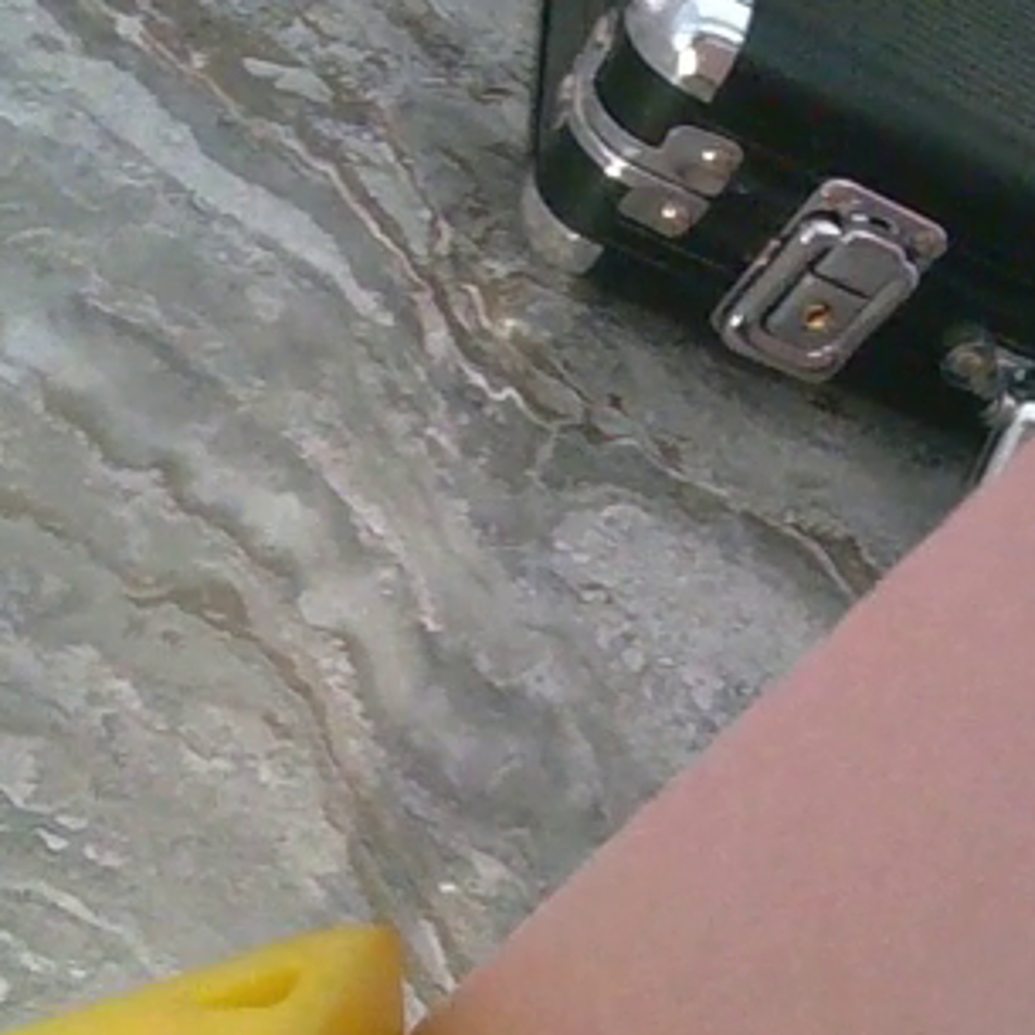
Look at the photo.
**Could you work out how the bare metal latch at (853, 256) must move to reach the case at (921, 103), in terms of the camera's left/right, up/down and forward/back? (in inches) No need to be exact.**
right by 0 inches, up by 1 inch, back by 0 inches

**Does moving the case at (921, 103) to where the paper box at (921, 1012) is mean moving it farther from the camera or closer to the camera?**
closer

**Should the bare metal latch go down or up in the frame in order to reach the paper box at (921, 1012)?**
down

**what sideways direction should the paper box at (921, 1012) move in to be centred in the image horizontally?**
left

